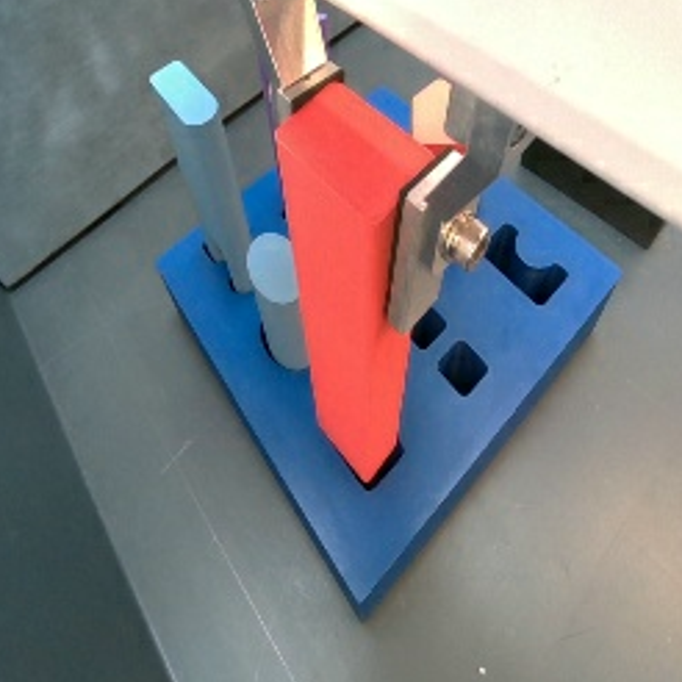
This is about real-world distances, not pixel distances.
Euclidean point <428, 652>–point <322, 547>: 8 cm
the red block depth estimate: 14 cm
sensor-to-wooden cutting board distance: not in frame
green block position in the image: not in view
farther target (point <40, 151>, point <325, 248>): point <40, 151>
